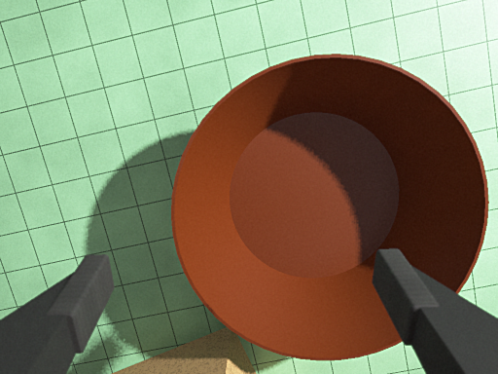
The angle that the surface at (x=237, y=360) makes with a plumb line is 0°.
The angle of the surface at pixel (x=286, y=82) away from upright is 25°.
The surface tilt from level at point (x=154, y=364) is 90°.
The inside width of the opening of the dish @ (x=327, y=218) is 13.6cm.
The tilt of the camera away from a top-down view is 10°.
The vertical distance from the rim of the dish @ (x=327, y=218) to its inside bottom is 4.3cm.
